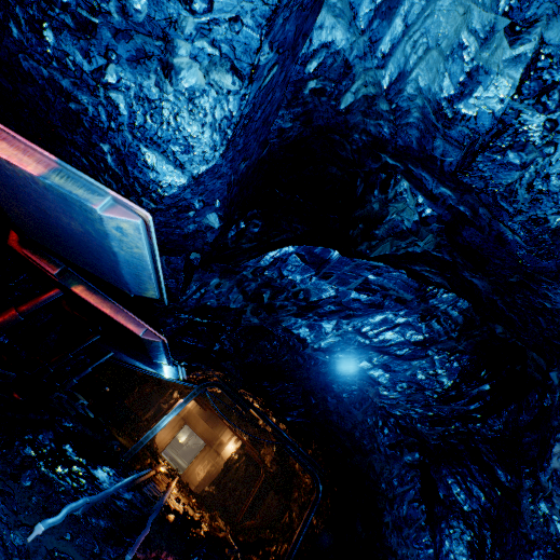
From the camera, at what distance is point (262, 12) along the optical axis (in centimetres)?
147

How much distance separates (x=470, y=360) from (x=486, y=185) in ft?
7.24

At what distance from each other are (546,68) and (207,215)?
2.52 m

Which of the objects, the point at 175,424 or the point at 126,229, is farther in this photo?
the point at 175,424

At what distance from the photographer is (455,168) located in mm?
2851

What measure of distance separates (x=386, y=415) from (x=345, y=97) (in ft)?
21.7

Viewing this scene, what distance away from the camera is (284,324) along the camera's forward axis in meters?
4.53

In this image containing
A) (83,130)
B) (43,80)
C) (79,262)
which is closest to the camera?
(43,80)

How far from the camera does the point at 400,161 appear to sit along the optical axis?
3480 millimetres

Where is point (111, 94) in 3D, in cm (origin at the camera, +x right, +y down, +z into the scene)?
(-104, -115, 201)

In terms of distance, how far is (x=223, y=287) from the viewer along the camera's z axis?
4.70 m

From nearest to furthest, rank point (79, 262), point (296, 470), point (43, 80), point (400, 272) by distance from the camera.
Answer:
point (43, 80) < point (79, 262) < point (400, 272) < point (296, 470)

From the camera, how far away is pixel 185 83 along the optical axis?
1802mm

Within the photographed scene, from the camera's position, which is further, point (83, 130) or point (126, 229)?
point (126, 229)

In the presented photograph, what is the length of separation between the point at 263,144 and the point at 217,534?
12712mm

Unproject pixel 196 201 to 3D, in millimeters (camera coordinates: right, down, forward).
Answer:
(-686, -650, 2751)

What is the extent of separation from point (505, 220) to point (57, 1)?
341 centimetres

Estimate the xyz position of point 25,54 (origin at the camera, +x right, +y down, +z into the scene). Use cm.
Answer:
(-152, -135, 190)

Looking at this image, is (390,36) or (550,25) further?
(390,36)

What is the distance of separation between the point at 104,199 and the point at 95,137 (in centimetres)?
44

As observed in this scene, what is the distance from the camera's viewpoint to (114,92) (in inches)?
78.5

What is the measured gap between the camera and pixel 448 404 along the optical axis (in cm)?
422

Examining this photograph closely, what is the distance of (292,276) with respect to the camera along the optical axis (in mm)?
4404
